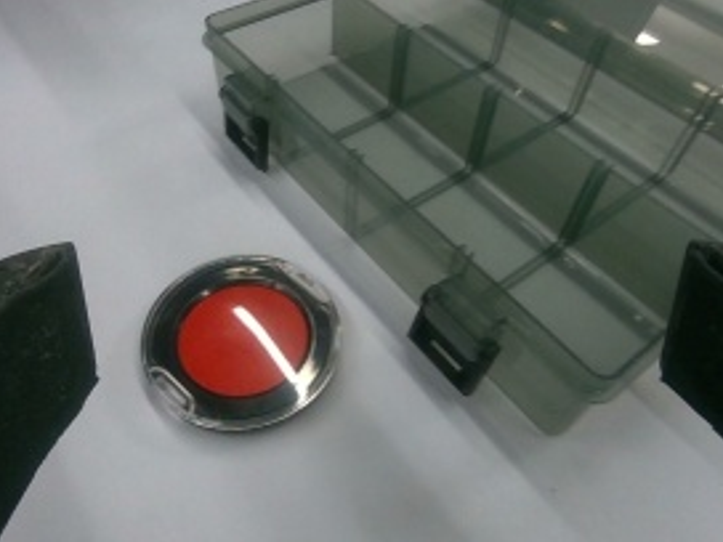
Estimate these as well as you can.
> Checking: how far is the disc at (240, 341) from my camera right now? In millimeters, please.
181
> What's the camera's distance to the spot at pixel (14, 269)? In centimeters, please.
7.4
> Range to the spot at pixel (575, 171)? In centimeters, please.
19.8
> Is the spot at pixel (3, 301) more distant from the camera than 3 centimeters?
yes
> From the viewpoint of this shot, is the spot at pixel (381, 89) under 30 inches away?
yes
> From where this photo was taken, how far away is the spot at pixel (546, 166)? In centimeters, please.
20.6
